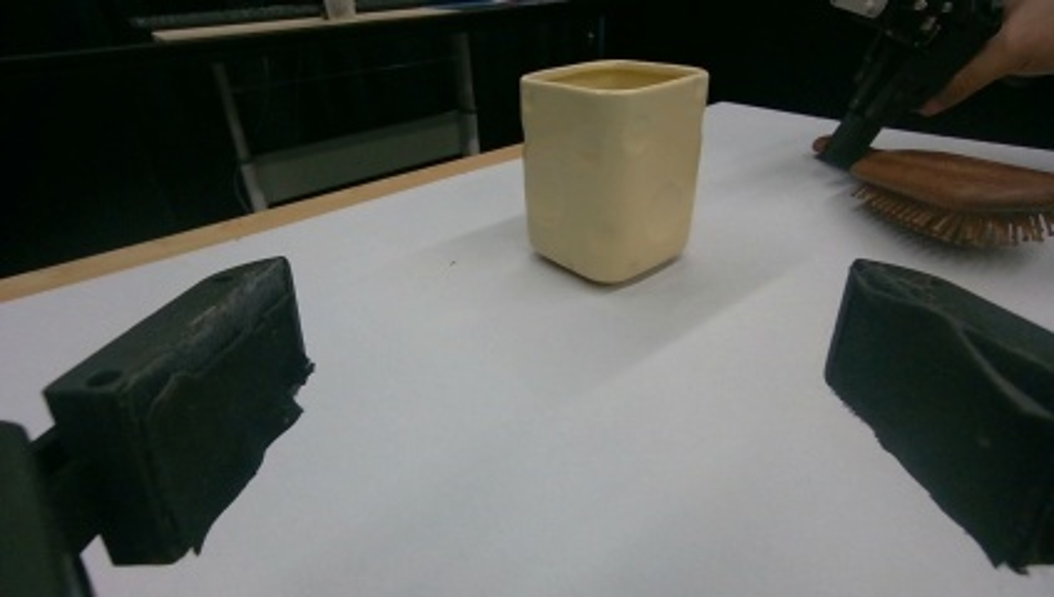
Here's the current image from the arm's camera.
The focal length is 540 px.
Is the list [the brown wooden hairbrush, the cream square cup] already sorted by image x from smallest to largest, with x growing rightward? no
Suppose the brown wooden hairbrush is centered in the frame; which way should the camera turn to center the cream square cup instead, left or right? left
